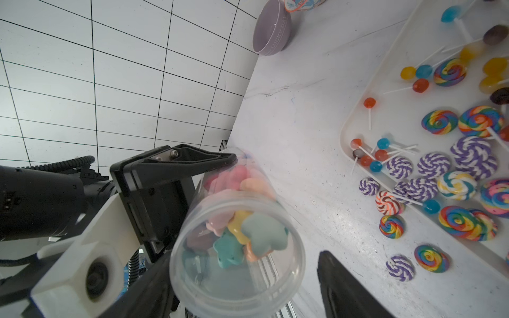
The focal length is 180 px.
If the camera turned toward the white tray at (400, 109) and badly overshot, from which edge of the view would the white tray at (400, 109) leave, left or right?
Left
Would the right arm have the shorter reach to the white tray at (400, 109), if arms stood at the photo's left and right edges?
Yes
